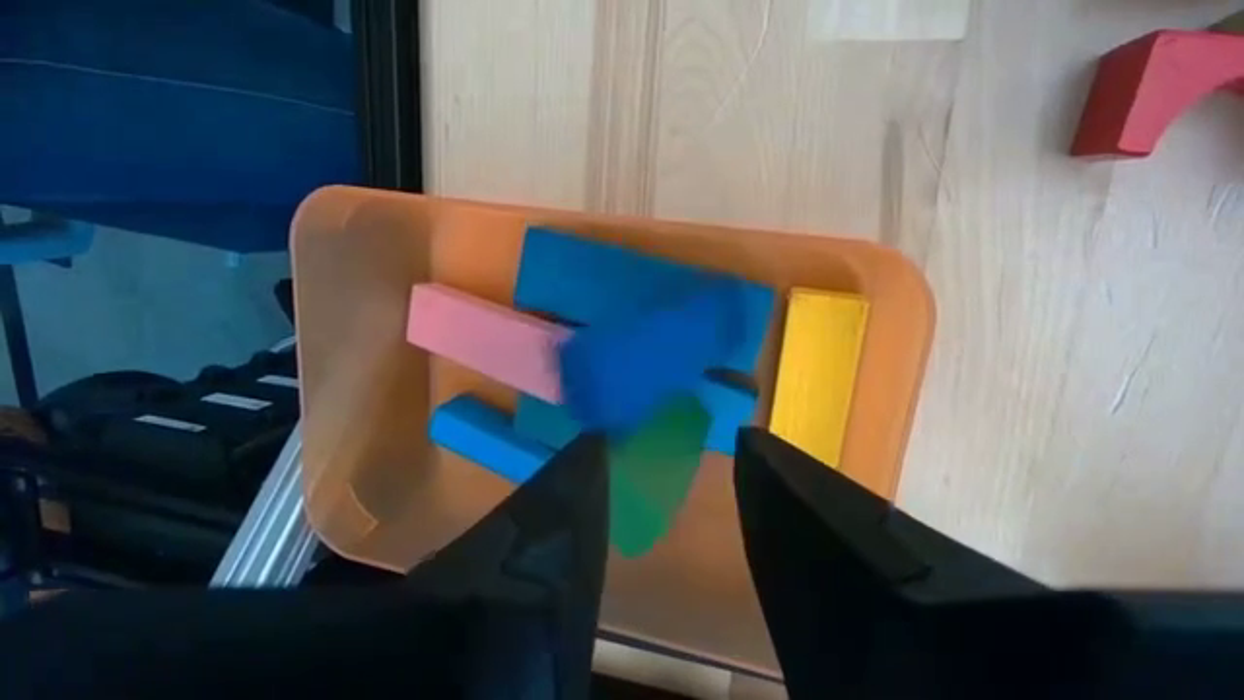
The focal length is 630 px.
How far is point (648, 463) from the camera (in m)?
0.165
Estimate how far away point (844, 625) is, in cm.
7.2
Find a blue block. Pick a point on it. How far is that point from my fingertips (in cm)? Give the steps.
Where the fingertips would meet: at (681, 455), depth ≈ 10.9 cm
Blue block: at (469, 426), depth ≈ 23.9 cm
Forward = object depth - fingertip depth = 23.9 - 10.9 = 13.0 cm
Right of the fingertips ≈ -6.7 cm
Down from the fingertips ≈ 1.1 cm
Straight-line distance = sqrt(forward^2 + right^2 + down^2) = sqrt(13.0^2 + (-6.7)^2 + 1.1^2) = 14.7 cm
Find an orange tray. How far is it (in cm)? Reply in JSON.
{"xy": [399, 494], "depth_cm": 24.5}
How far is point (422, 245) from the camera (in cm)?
24.2
